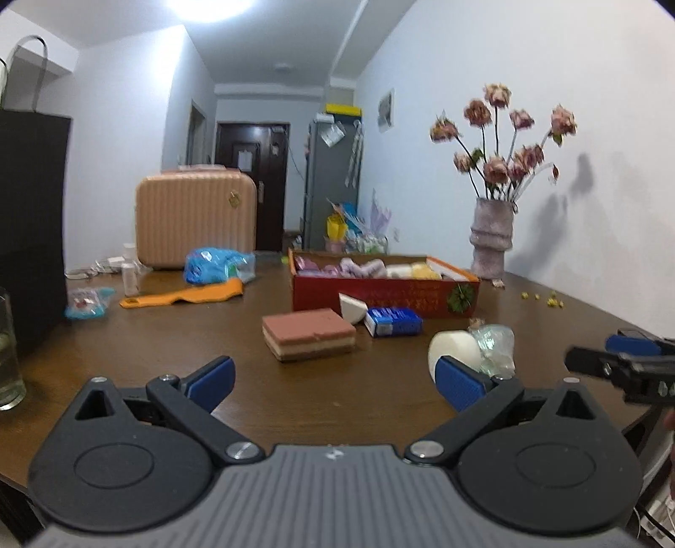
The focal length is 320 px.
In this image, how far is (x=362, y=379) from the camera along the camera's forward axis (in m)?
0.33

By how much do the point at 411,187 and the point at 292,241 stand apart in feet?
10.50

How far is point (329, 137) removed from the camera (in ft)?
10.12

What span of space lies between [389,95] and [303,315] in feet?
8.11

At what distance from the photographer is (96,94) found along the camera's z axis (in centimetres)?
203.4

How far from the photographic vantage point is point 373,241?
232.8 cm

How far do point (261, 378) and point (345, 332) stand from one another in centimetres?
11.6

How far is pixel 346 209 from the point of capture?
3090 millimetres

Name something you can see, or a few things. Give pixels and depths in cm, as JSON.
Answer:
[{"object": "small bottle", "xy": [130, 274], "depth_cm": 49.8}, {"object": "blue packet", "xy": [393, 321], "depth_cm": 43.4}, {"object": "blue wipes pack", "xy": [217, 264], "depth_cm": 61.1}, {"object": "white round sponge", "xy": [453, 343], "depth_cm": 29.9}, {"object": "peach suitcase", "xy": [196, 224], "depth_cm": 68.2}, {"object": "layered brown sponge block", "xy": [308, 333], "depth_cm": 36.0}]

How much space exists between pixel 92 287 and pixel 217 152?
4610 millimetres

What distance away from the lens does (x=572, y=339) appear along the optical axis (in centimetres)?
44.2

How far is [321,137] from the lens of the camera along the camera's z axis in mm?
3077

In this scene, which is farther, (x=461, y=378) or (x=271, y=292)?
(x=271, y=292)

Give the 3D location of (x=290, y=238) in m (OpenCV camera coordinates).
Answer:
(-0.743, -0.693, 4.970)

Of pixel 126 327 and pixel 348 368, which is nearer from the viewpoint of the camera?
pixel 348 368

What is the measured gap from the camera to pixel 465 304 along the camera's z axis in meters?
0.52

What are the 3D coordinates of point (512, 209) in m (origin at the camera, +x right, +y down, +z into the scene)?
(0.513, -0.213, 0.801)

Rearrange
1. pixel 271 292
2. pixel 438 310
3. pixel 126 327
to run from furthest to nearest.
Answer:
pixel 271 292
pixel 438 310
pixel 126 327
